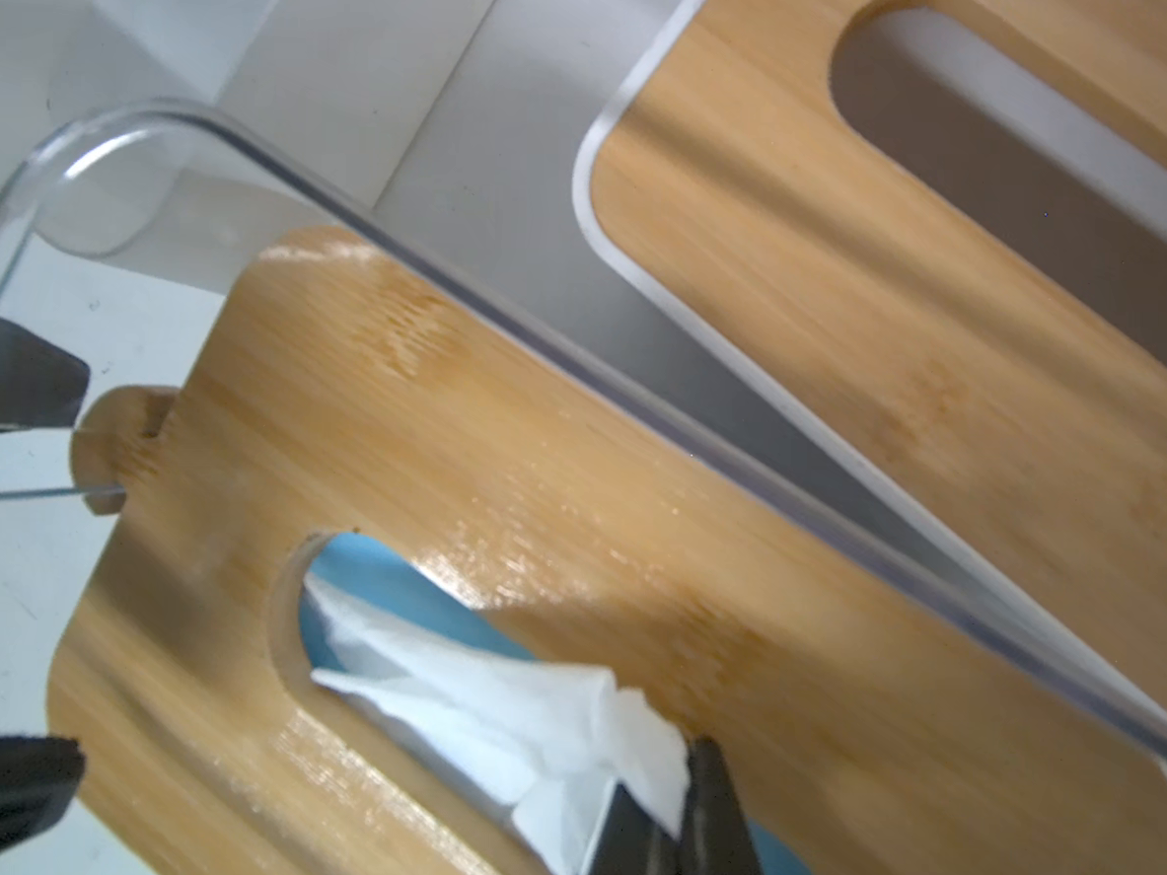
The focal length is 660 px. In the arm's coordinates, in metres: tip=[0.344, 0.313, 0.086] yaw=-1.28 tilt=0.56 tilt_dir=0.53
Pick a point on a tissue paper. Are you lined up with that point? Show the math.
Tissue paper: at (527, 718)
Going straight down, the gripper lands at: (680, 710)
Error right in the picture ≈ -0.020 m
Error up in the picture ≈ 0.006 m
Picture right, in the arm's axes = (cos(yaw), sin(yaw)) = (cos(-1.28), sin(-1.28)) = (0.287, -0.958)
Picture up, in the arm's axes = (-sin(yaw), cos(yaw)) = (0.958, 0.287)
Move = error right × picture right + error up × picture up = -0.020 × (0.287, -0.958) + 0.006 × (0.958, 0.287) = (0.000, 0.021) m
Target = tip + move = (0.344, 0.313) + (0.000, 0.021) = (0.344, 0.334) m
Length of the move = √(0.000² + 0.021²) = 0.021 m
Lined up (within 0.02 m)? 0.021 ≥ 0.02, so no
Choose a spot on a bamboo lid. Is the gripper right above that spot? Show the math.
Bamboo lid: at (423, 382)
Going straight down, the gripper lands at: (680, 710)
Error right in the picture ≈ -0.041 m
Error up in the picture ≈ 0.054 m
Picture right, in the arm's axes = (cos(yaw), sin(yaw)) = (cos(-1.28), sin(-1.28)) = (0.287, -0.958)
Picture up, in the arm's axes = (-sin(yaw), cos(yaw)) = (0.958, 0.287)
Move = error right × picture right + error up × picture up = -0.041 × (0.287, -0.958) + 0.054 × (0.958, 0.287) = (0.040, 0.055) m
Target = tip + move = (0.344, 0.313) + (0.040, 0.055) = (0.384, 0.368) m
Length of the move = √(0.040² + 0.055²) = 0.068 m
Lined up (within 0.02 m)? 0.068 ≥ 0.02, so no
